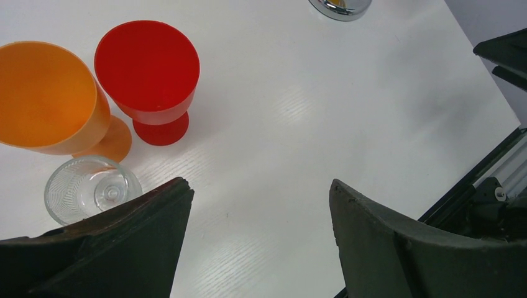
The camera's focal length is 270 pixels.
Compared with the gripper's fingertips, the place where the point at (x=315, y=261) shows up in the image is lower.
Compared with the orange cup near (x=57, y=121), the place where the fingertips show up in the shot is lower.
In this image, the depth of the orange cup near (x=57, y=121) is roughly 8.9 inches.
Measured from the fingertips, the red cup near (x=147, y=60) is 6.8 inches away.
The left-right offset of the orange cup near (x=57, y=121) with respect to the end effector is 6.8 inches to the left.
